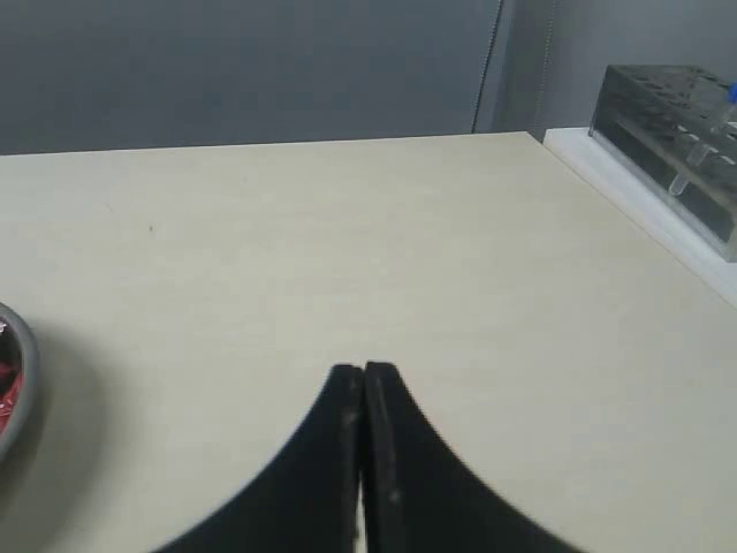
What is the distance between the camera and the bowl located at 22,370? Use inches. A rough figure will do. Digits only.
13
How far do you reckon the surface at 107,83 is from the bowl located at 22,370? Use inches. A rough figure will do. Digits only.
26
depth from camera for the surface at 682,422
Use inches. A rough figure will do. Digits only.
14
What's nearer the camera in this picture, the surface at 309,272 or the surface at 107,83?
surface at 309,272
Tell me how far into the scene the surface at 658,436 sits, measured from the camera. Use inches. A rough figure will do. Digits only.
13
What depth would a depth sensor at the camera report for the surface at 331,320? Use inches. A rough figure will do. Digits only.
16
